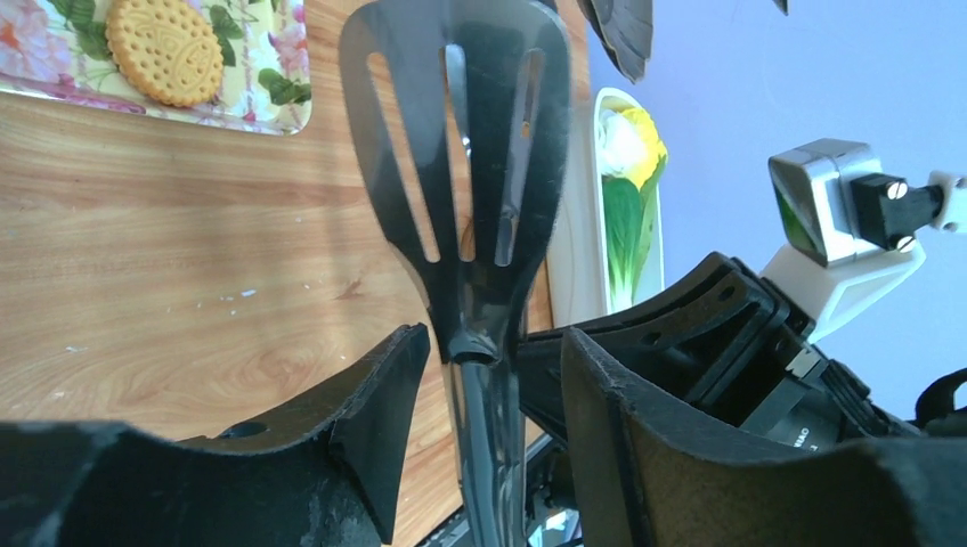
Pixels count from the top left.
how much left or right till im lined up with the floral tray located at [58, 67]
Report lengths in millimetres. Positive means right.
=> -172
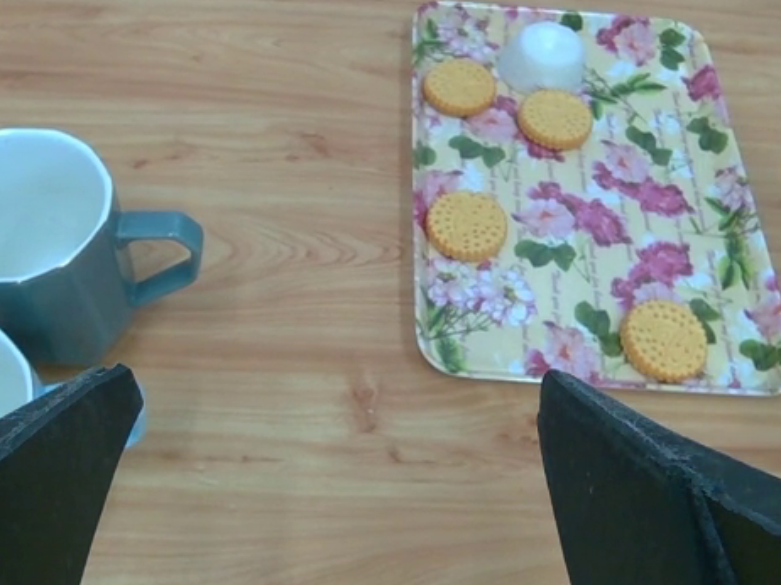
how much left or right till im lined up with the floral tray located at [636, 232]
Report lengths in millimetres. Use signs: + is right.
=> 187
